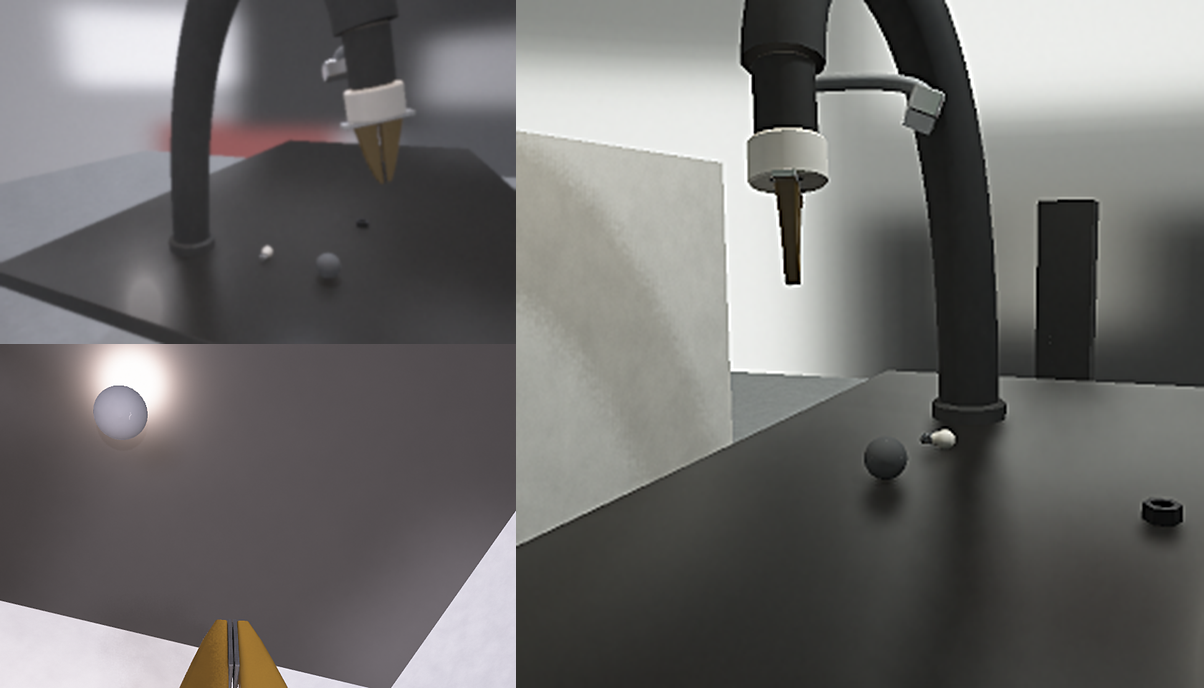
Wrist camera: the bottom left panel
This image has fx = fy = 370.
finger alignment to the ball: 7.6cm left; 7.8cm up
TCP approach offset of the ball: 13.3cm
